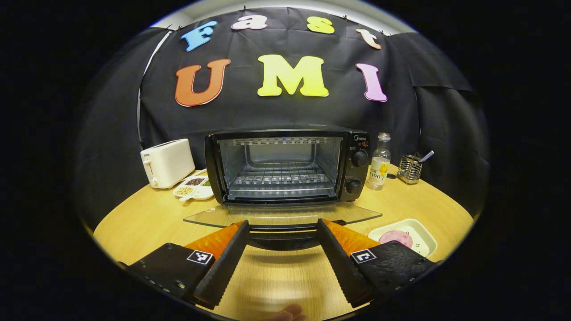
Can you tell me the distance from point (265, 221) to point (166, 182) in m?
0.361

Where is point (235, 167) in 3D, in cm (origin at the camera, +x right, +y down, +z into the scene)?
(-12.1, 1.2, 34.5)

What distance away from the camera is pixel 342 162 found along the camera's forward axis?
259 mm

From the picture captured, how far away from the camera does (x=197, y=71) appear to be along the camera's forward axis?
0.462 metres

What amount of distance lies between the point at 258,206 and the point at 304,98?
509mm

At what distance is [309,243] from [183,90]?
79.1cm

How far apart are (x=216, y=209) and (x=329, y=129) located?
0.313 metres

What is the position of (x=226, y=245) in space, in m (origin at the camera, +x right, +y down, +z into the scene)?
(-0.044, 0.072, 0.088)

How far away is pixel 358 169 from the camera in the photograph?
0.257 meters

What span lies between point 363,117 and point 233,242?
0.712 meters

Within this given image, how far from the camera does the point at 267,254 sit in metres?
0.178

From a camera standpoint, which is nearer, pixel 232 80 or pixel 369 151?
pixel 369 151

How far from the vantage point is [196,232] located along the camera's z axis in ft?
0.687

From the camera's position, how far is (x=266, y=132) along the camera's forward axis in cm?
23.5

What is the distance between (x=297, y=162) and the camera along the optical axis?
1.553 ft

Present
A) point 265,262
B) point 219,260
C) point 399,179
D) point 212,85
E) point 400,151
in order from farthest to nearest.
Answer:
point 400,151, point 212,85, point 399,179, point 265,262, point 219,260

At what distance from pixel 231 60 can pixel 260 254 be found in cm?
81.6

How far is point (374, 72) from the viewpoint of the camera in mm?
497

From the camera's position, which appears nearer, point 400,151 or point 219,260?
point 219,260

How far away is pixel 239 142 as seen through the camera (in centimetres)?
24.4

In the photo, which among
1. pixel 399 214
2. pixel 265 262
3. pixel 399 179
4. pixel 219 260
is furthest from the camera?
pixel 399 179

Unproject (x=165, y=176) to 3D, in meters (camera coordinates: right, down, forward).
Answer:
(-0.377, 0.046, 0.341)

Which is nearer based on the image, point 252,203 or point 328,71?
point 252,203
